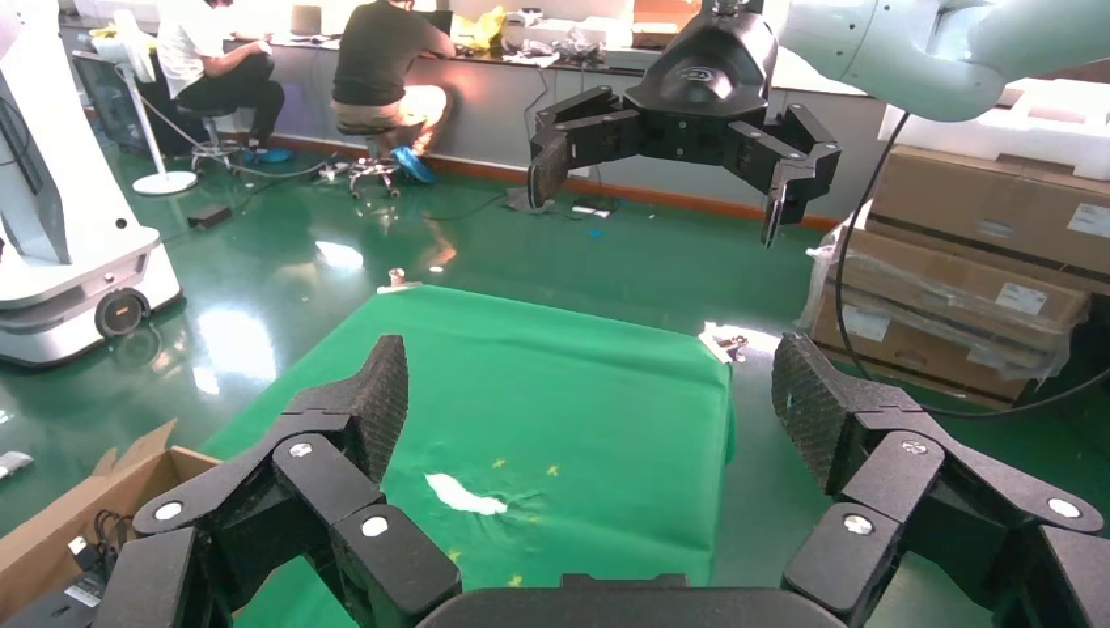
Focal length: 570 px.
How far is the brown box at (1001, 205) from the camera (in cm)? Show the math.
Physical span ≈ 26.8 cm
Edges: (987, 263), (1012, 162)
Span in pixels = √((1012 - 987)² + (263 - 162)²) = 104 px
Depth = focal length × physical span / span in pixels = 570 × 26.8 / 104 = 146.9 cm
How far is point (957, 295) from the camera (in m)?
1.63
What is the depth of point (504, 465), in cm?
66.3
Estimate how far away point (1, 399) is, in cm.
164.2
